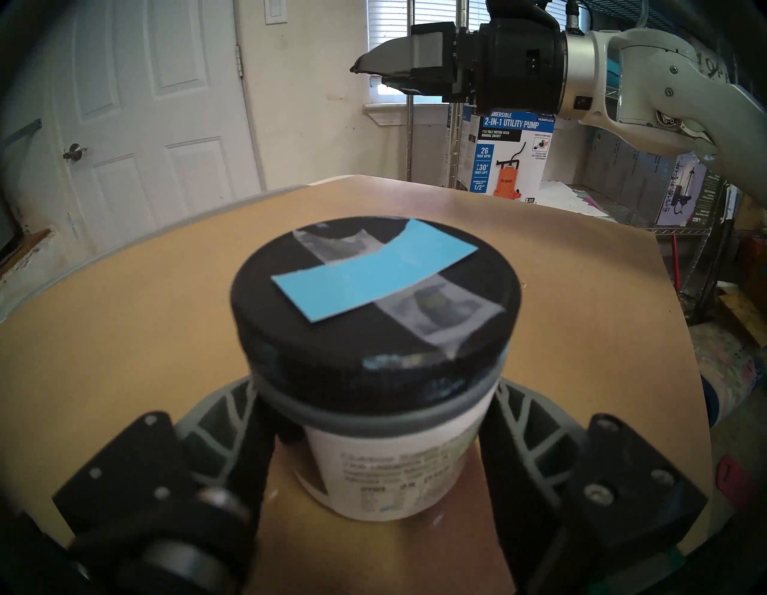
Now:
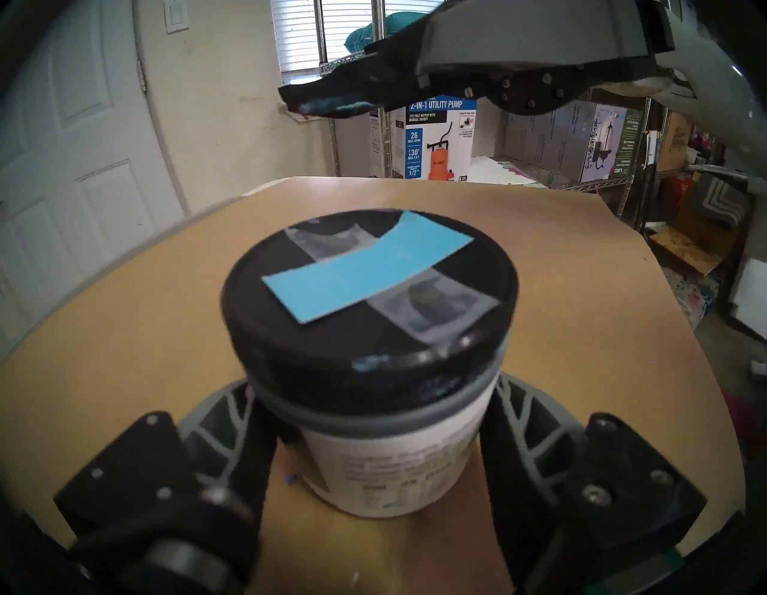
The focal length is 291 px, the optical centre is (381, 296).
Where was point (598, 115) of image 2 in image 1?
[680, 158]
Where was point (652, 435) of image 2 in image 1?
hidden
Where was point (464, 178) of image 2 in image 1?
[531, 200]
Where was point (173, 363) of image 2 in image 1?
[207, 306]
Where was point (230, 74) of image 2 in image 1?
[321, 71]
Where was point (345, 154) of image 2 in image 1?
[418, 161]
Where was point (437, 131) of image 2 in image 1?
[509, 150]
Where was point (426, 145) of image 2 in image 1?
[495, 162]
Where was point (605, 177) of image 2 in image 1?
[683, 224]
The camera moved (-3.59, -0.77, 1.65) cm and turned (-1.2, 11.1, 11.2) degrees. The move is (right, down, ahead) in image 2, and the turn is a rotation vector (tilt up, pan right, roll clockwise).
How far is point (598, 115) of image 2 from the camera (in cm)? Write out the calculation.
Same point in image 1: (680, 158)
Lens distortion: too large to triangulate
Depth ~ 86.9 cm
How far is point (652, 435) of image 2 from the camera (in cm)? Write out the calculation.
Same point in image 1: hidden, so can't triangulate
Depth ~ 10.3 cm
